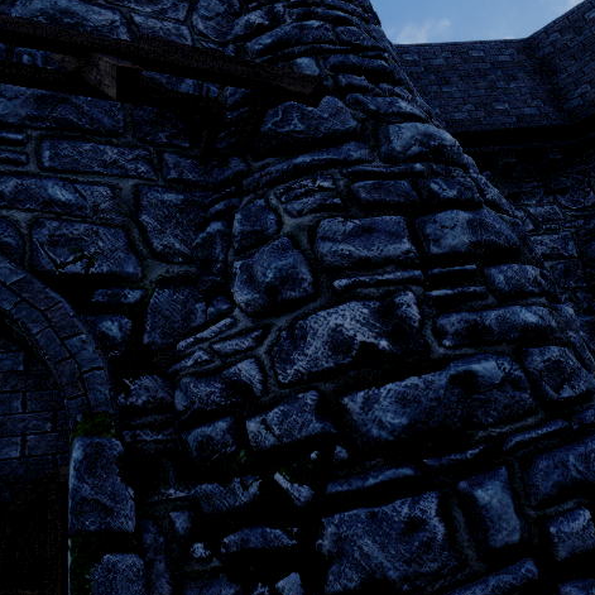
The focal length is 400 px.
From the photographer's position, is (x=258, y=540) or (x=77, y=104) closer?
(x=258, y=540)

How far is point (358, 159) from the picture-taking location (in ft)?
11.6

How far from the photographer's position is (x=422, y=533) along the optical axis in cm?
220

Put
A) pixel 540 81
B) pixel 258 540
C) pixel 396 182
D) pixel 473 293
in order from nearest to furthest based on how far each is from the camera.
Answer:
pixel 258 540
pixel 473 293
pixel 396 182
pixel 540 81

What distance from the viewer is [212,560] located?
2.42m

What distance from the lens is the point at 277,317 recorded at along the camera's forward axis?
2.82 metres

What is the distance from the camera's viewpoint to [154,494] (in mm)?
2578

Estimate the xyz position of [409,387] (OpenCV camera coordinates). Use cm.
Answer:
(67, 55, 249)

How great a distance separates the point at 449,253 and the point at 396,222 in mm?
453

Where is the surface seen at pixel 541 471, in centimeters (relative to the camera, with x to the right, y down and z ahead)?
(151, 110, 263)

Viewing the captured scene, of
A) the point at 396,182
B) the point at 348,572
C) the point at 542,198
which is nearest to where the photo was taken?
the point at 348,572

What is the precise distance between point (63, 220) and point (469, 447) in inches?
132

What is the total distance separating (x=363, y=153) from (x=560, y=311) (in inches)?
81.4

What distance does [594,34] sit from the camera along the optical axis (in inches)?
361

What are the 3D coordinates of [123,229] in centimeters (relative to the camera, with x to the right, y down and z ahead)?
(-147, -56, 329)

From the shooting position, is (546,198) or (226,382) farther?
(546,198)

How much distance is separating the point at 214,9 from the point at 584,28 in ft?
27.6

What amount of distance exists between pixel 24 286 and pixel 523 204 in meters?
8.90

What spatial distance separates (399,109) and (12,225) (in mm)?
3558

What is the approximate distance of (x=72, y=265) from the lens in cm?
299

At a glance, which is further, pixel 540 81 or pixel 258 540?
pixel 540 81

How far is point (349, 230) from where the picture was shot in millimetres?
3006

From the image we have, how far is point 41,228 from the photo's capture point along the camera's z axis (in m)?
3.01
